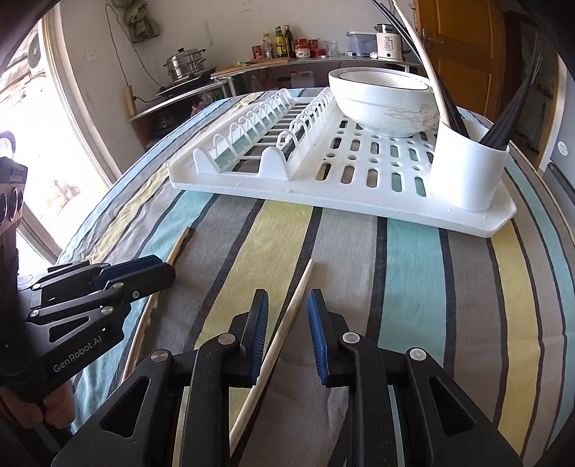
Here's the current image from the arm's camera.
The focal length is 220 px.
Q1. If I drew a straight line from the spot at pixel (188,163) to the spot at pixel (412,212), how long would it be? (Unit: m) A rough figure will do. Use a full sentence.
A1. The 3D distance between the spot at pixel (188,163) and the spot at pixel (412,212) comes to 0.24 m.

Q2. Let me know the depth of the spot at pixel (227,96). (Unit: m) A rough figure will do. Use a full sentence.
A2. The camera depth at the spot at pixel (227,96) is 1.02 m.

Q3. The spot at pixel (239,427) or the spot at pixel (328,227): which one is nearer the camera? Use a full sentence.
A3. Comparing the spot at pixel (239,427) and the spot at pixel (328,227), the smaller distance from the camera belongs to the spot at pixel (239,427).

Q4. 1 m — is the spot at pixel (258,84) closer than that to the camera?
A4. no

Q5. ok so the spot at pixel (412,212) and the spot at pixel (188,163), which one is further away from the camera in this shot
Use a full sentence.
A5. Ranking the spot at pixel (412,212) and the spot at pixel (188,163) by depth, the farther comes out as the spot at pixel (188,163).

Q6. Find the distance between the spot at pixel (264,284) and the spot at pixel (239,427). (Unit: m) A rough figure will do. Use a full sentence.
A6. The 3D distance between the spot at pixel (264,284) and the spot at pixel (239,427) comes to 0.09 m.

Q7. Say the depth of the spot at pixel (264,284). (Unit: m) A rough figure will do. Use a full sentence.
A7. The estimated depth of the spot at pixel (264,284) from the camera is 0.14 m.

